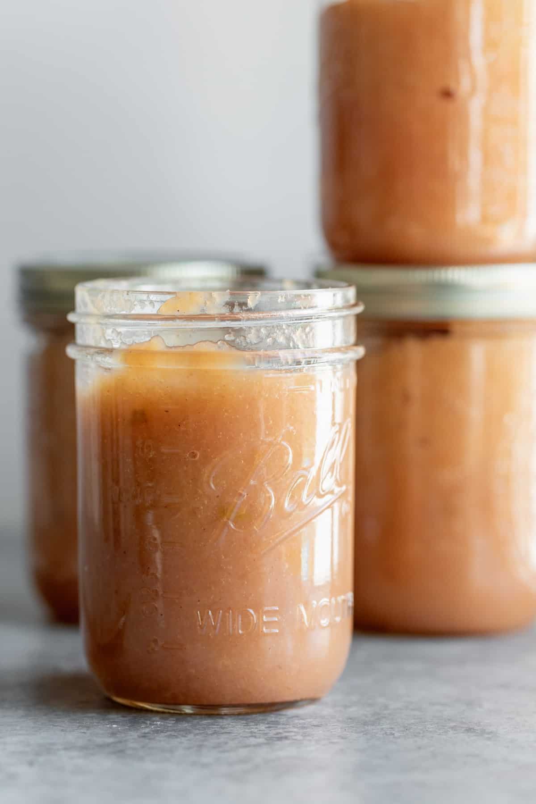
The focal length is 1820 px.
Would the glass mason jar at (x=215, y=489) go between two walls 10 cm apart? Answer yes or no.
Answer:
yes
What is the length of the jar base at (x=212, y=708) at its widest or tallest, whichever is longer? [cm] Digits only.
Answer:
6.0
Give me a length estimate for the silver metal jar lid at (x=92, y=265). [cm] Digits only.
Answer:
8.5
How far is the jar rim at (x=211, y=300) from the silver metal jar lid at (x=92, y=265)? [cm] Digits only.
Answer:
13.3
Actual length of the jar rim at (x=211, y=300), please. [cm] Digits only.
Answer:
8.1
